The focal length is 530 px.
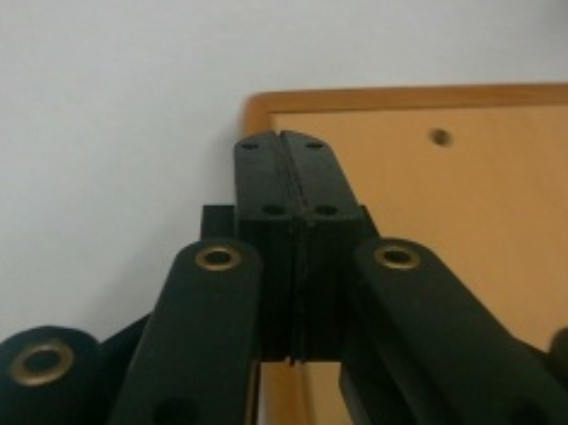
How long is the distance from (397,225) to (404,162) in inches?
0.88

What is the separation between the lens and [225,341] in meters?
0.061

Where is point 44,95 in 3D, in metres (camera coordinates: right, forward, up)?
(-0.086, 0.182, 0.042)

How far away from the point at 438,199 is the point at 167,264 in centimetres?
8.7

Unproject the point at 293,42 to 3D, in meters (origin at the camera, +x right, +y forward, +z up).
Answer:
(0.003, 0.207, 0.068)

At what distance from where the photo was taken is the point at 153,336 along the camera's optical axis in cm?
6.1

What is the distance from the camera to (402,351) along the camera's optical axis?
0.064 metres

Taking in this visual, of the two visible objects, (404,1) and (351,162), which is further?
(404,1)

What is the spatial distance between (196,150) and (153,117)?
2.1 centimetres

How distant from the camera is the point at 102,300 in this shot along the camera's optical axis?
0.151m

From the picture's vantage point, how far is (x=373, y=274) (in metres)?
0.075

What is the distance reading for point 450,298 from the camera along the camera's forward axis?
0.070m

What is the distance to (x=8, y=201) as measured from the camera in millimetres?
161

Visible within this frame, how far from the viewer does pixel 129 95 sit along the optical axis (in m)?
0.186

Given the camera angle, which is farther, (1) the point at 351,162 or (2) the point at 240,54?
(2) the point at 240,54

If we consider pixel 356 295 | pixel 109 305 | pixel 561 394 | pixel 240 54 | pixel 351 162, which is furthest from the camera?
pixel 240 54

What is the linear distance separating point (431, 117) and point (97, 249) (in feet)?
0.386

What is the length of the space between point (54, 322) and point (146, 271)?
0.097ft

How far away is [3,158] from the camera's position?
0.168 meters

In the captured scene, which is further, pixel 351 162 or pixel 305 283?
pixel 351 162

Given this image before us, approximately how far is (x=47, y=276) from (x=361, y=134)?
10.9cm

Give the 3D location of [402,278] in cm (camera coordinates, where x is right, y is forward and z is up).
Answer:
(1.6, 7.4, -0.9)

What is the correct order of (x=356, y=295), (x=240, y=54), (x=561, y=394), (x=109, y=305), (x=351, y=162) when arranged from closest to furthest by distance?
(x=561, y=394), (x=356, y=295), (x=109, y=305), (x=351, y=162), (x=240, y=54)
